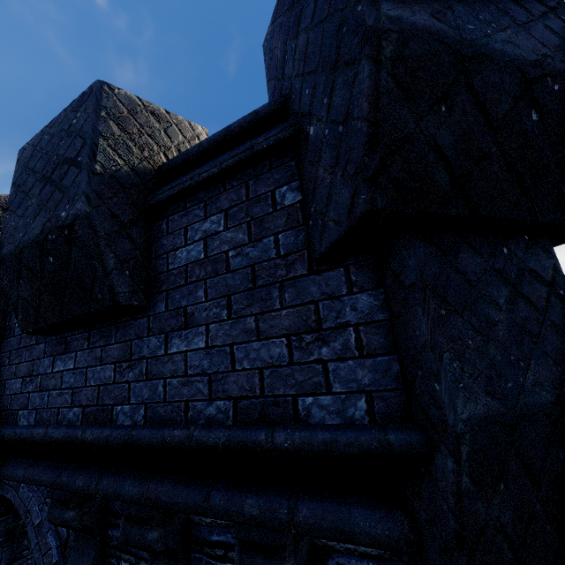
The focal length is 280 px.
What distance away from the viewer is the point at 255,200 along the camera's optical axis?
182 centimetres

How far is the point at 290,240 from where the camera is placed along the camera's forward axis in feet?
5.33

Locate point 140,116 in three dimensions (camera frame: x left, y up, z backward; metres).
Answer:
(1.23, 1.44, -2.45)

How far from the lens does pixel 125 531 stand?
6.35 feet

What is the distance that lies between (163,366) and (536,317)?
206 centimetres

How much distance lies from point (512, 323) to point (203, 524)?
7.79 feet

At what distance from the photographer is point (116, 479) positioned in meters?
2.01

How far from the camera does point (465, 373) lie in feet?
3.40

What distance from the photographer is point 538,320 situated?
1.23 metres

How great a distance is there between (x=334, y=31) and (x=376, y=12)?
0.31 metres

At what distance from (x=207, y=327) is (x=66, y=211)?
51.0 inches

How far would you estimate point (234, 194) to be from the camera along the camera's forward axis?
192 cm

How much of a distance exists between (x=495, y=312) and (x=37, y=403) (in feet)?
11.7

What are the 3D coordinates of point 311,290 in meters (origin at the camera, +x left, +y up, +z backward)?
(-0.15, -0.04, -1.50)

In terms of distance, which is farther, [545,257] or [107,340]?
[107,340]

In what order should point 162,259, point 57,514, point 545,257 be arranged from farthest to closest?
point 57,514, point 162,259, point 545,257

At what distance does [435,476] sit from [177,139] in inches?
126

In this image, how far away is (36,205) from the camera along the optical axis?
7.35ft

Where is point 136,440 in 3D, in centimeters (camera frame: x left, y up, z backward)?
(93, -100, -180)

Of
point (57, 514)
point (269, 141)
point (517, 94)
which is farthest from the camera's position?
point (57, 514)

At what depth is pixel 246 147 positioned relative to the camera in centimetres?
183

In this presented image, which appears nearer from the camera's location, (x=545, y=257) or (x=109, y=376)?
(x=545, y=257)

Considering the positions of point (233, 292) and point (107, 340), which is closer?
point (233, 292)
